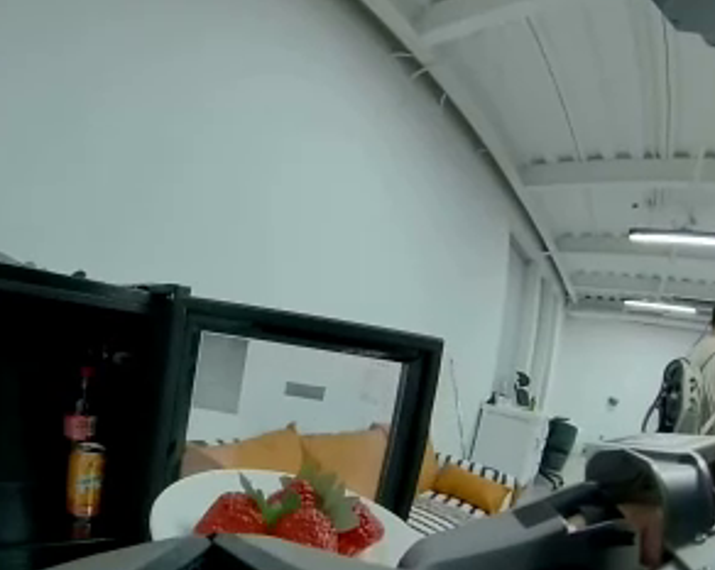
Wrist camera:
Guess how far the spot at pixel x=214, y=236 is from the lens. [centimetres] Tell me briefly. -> The spot at pixel x=214, y=236 sits 109.5 cm from the camera.
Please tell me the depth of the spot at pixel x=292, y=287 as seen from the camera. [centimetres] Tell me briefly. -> The estimated depth of the spot at pixel x=292, y=287 from the camera is 138.2 cm.
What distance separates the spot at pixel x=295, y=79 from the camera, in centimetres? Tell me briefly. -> In this image, the depth of the spot at pixel x=295, y=79 is roughly 145.5 cm.
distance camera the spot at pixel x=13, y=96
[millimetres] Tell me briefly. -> The estimated depth of the spot at pixel x=13, y=96 from the camera is 594 mm.
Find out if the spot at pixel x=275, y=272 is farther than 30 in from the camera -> yes
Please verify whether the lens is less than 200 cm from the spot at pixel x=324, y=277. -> yes
